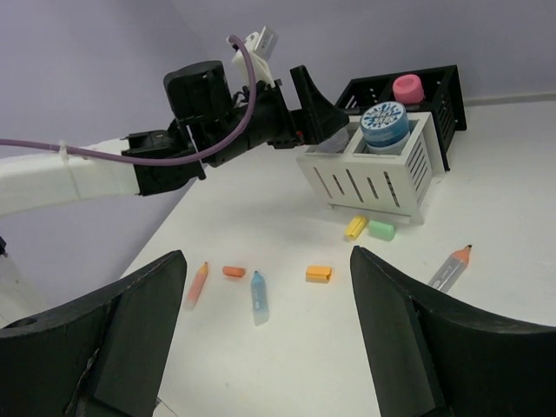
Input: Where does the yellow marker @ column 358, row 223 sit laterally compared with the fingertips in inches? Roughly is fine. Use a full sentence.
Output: For the fingers to line up with the yellow marker @ column 358, row 223, the hand should shift 5 inches to the right.
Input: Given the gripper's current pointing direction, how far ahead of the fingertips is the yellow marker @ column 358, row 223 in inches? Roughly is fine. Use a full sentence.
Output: For the fingertips to be even with the yellow marker @ column 358, row 223, the arm must advance 11 inches.
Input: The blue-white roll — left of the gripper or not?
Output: No
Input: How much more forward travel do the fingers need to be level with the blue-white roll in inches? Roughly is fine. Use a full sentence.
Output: To be level with the blue-white roll, the gripper must still advance 12 inches.
